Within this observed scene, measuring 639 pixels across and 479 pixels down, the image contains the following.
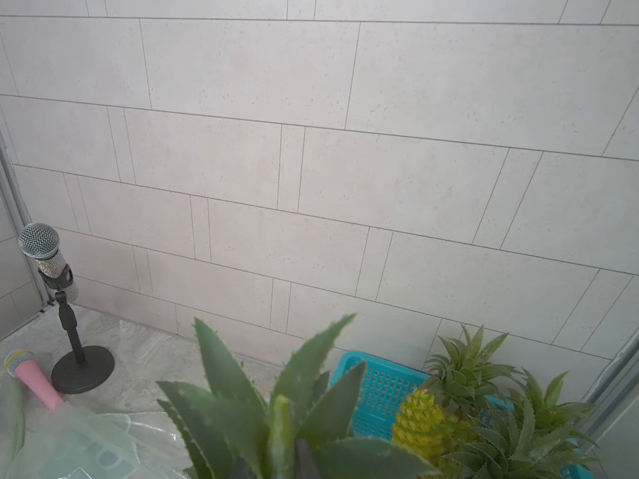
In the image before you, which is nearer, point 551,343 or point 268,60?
point 268,60

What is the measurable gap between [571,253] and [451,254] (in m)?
0.15

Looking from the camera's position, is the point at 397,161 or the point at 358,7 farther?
the point at 397,161

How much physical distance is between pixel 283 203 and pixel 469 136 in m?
0.28

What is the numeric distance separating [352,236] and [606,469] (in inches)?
20.40

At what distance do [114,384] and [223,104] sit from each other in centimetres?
54.3

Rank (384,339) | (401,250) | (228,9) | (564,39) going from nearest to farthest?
(564,39)
(228,9)
(401,250)
(384,339)

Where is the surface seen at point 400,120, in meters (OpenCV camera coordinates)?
(0.107, -0.149, 0.481)

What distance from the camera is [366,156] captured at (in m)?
0.51

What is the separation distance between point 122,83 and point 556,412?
30.67 inches

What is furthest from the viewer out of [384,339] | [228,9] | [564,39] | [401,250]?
[384,339]

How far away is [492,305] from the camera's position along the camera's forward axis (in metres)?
0.56

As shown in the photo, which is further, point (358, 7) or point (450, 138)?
point (450, 138)

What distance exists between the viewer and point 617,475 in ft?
1.72

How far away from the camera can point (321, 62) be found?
46.8cm

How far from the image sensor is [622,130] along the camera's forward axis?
1.474 ft

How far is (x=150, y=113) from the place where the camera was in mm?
540

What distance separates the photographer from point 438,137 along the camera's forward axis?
18.99 inches

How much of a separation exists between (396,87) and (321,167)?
13.9cm

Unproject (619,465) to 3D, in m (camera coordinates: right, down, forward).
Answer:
(0.444, 0.318, 0.524)

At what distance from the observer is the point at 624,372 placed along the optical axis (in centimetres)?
52.8

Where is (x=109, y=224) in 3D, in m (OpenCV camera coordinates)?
(-0.466, -0.033, 0.654)

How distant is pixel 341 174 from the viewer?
522 millimetres
